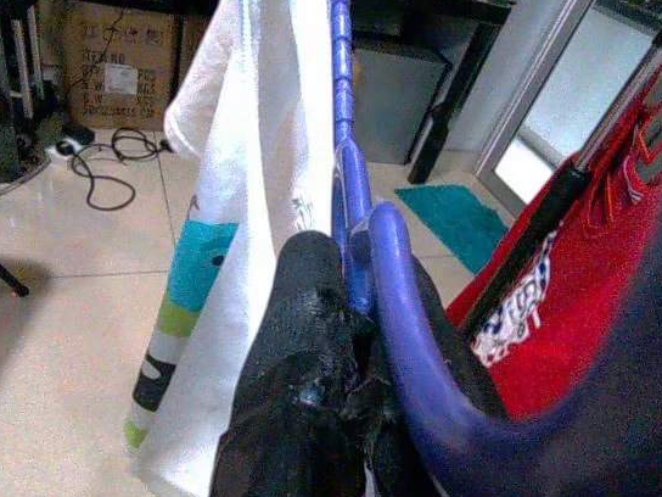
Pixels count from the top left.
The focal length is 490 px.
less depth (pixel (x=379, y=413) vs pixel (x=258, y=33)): Pixel (x=379, y=413)
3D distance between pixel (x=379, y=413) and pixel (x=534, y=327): 42.9 cm
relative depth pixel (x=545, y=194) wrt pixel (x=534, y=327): 6.8 cm
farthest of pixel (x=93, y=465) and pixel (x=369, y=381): Pixel (x=93, y=465)
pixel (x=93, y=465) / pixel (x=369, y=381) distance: 95.9 cm
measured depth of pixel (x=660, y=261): 6.8 cm
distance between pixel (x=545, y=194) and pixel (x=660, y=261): 48.9 cm
